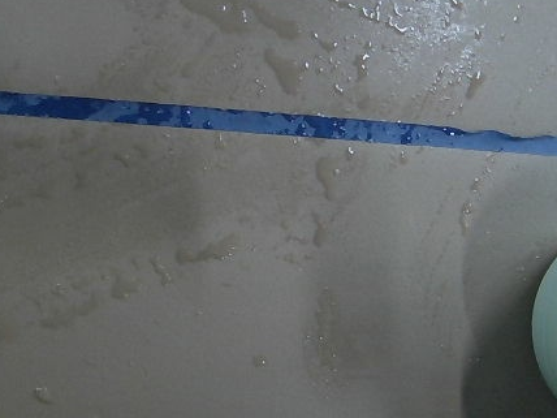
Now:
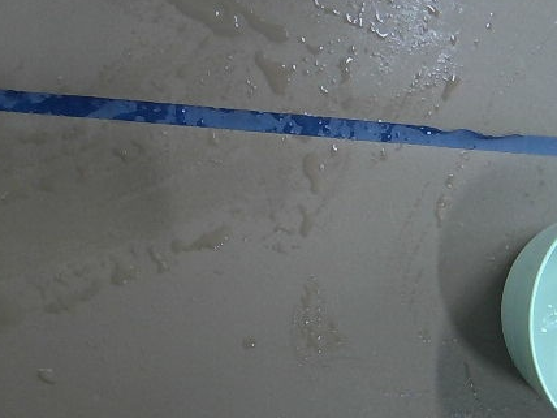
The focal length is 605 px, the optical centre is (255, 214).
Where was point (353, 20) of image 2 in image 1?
[370, 14]
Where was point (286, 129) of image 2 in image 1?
[299, 131]
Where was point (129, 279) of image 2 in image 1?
[131, 292]
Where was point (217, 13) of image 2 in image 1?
[225, 8]
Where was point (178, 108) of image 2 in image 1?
[183, 110]
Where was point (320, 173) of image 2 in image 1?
[335, 178]
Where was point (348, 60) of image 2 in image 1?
[364, 57]
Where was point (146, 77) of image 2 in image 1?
[148, 77]
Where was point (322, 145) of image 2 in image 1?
[336, 147]
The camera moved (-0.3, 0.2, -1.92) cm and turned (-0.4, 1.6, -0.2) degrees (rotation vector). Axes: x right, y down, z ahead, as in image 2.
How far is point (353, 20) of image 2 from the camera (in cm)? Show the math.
Same point in image 1: (370, 14)
Lens distortion: small
Corrected for the turn = (370, 14) rotated by (0.4, -1.6, 0.2) degrees = (354, 11)
Disparity in y = 11 - 20 = -9 px, too small to triangulate
Estimated depth: about 30.2 cm
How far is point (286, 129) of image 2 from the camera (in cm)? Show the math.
Same point in image 1: (299, 131)
Lens distortion: small
Corrected for the turn = (299, 131) rotated by (0.4, -1.6, 0.2) degrees = (282, 127)
Disparity in x = 282 - 286 = -4 px, too small to triangulate
Estimated depth: about 29.6 cm
